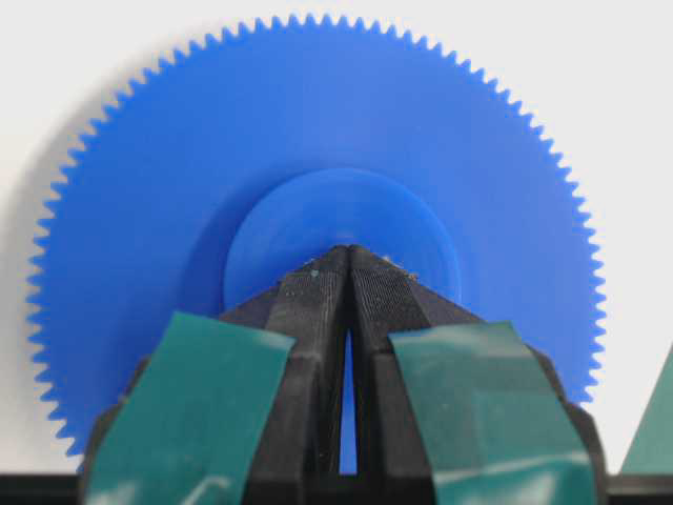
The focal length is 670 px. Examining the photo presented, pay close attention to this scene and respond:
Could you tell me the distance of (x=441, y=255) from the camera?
16.5 cm

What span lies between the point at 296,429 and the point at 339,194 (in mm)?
97

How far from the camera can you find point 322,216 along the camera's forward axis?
162mm

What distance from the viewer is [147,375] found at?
0.08 m

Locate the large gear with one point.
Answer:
(315, 147)

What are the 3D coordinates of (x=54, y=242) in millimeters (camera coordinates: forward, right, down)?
(137, -55, -1)

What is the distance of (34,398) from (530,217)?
0.12 m

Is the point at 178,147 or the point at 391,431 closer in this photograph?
the point at 391,431

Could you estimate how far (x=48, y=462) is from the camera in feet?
0.48

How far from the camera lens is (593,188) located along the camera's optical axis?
172mm

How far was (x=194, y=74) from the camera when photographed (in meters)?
0.14

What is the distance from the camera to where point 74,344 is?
0.16 m

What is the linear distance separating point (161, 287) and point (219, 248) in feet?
0.05

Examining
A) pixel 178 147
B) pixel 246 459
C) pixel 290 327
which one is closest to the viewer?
pixel 246 459

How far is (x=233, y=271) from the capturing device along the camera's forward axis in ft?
0.52

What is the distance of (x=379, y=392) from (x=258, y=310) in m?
0.03

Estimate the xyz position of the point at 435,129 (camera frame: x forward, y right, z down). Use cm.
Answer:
(15.0, 2.5, -2.6)

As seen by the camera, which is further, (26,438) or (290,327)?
(26,438)
